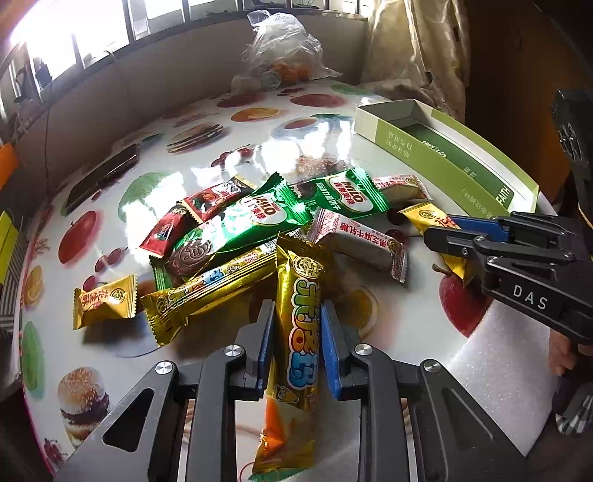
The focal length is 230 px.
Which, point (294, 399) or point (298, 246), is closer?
point (294, 399)

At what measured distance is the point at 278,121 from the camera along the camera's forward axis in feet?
0.97

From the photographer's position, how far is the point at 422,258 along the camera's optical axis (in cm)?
15.6

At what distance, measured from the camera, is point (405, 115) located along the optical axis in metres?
0.28

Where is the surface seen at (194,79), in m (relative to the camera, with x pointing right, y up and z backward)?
(-0.242, 0.408, -0.395)

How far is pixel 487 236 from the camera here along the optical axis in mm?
103

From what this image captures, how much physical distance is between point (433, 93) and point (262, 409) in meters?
0.80

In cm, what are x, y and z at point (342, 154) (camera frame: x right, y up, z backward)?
(5.3, 10.5, -23.4)

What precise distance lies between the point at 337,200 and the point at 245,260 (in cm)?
8.2

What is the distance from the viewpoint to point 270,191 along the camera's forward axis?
170mm

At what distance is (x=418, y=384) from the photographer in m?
0.06

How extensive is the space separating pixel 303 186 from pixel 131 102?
0.51 m

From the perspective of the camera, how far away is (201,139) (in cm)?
28.1

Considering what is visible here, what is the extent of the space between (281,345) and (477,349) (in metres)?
0.13

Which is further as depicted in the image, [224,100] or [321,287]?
[224,100]

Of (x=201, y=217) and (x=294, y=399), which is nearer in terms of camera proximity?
(x=294, y=399)

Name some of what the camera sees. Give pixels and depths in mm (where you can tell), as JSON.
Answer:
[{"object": "dark phone", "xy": [104, 178], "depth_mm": 252}, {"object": "fruit-print round table", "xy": [167, 148], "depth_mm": 280}, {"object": "small yellow peanut candy", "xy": [106, 302], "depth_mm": 125}, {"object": "long gold snack bar", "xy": [302, 334], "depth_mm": 104}, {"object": "white-red bar", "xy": [356, 241], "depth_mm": 138}, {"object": "clear plastic bag", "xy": [282, 63]}]

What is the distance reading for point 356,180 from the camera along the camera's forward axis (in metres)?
0.18
